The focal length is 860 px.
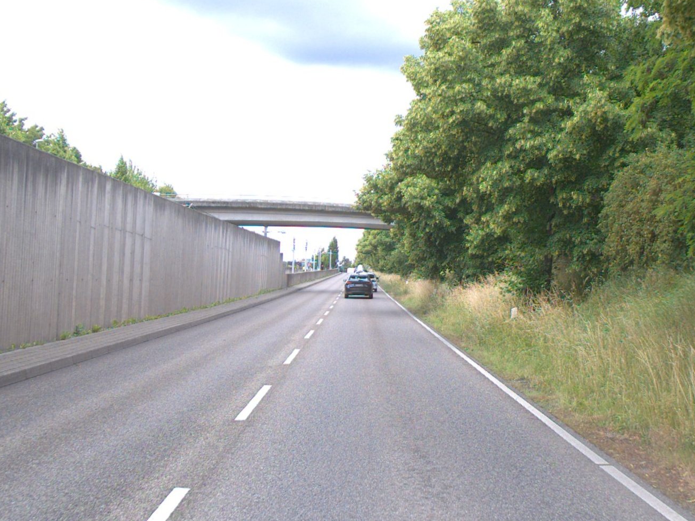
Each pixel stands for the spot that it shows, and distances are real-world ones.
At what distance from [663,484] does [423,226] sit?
27.4 m

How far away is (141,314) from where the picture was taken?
75.2 ft

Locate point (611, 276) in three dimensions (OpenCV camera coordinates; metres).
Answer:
(6.08, 0.34, 19.49)

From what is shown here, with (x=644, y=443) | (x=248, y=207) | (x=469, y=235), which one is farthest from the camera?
(x=248, y=207)

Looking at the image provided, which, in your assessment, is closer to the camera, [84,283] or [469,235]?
[84,283]

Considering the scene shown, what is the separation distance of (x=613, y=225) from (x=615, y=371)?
6.72 m

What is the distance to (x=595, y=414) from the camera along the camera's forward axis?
32.2ft

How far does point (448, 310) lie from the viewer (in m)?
29.4

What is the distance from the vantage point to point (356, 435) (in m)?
8.54

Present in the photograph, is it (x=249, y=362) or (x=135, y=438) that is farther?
(x=249, y=362)

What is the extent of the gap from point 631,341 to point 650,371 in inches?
58.2

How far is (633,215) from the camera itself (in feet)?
55.2

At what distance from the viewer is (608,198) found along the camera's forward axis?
58.4 feet

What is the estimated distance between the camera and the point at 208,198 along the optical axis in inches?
2605

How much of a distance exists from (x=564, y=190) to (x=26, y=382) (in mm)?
12159

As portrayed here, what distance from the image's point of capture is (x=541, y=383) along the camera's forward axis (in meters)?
12.9

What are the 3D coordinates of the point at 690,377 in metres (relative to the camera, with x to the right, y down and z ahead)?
(3.89, 1.27, 9.56)

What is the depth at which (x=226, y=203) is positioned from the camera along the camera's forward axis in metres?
64.8

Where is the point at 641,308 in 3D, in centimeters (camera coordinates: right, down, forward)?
(527, 81, 1518)

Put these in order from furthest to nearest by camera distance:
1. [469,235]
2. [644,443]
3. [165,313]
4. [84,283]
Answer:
[469,235] → [165,313] → [84,283] → [644,443]

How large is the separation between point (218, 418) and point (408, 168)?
44.0ft

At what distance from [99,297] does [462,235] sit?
17.5 meters

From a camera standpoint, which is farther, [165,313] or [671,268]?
[165,313]
